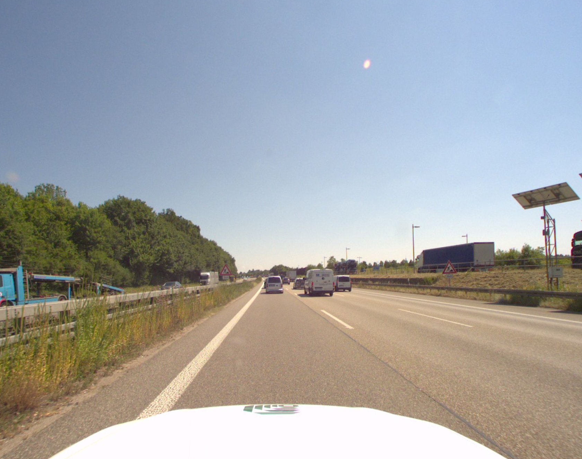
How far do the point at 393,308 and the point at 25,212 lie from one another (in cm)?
4938

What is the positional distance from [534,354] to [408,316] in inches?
252

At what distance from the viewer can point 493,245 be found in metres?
43.5

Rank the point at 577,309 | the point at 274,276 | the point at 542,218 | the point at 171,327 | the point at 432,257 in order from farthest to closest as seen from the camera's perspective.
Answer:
the point at 432,257
the point at 274,276
the point at 542,218
the point at 577,309
the point at 171,327

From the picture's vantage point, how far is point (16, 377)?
13.2 feet

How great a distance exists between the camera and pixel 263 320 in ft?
39.4

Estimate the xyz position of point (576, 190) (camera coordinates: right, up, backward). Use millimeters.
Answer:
(15360, 1895, -19974)

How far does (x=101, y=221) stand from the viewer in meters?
55.0

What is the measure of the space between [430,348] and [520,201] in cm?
1918

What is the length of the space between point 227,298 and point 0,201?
28.5 meters

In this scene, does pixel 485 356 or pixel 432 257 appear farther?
pixel 432 257

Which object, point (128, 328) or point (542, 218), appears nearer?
point (128, 328)

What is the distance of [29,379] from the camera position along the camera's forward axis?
393 cm

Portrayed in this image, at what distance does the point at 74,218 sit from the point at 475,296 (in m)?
54.7

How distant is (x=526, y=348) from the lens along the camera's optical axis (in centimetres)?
716

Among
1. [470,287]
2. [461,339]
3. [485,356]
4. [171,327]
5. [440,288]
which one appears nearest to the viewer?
[485,356]

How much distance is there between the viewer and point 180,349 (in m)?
7.04

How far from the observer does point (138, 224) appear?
71.0 metres

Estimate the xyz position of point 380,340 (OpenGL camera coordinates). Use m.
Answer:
(2.17, -2.70, -8.17)

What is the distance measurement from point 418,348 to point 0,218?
39437mm

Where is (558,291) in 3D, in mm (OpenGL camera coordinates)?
(12511, -3009, -16633)

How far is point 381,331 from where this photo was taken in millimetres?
9497

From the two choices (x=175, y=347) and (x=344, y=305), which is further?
(x=344, y=305)
